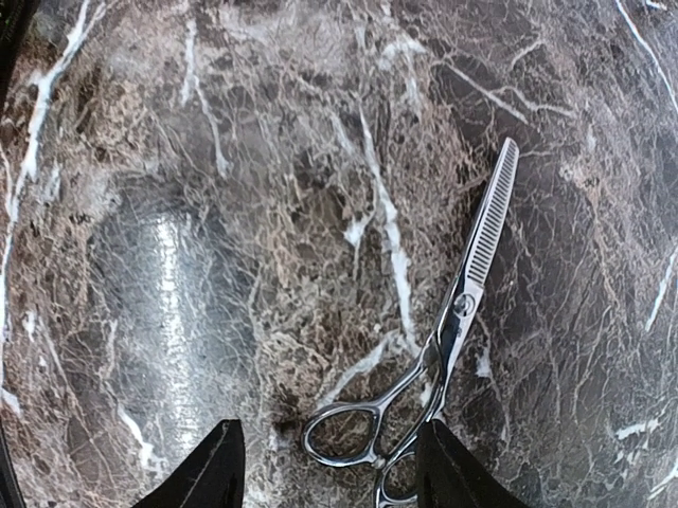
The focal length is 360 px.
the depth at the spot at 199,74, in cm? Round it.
Around 13 centimeters.
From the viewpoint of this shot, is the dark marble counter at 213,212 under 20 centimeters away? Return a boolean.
True
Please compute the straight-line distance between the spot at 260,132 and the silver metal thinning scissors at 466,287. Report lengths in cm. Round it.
Around 10 centimeters.
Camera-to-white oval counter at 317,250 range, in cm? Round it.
The camera can't see the white oval counter from here.
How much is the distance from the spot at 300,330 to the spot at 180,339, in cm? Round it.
Around 4 centimeters.
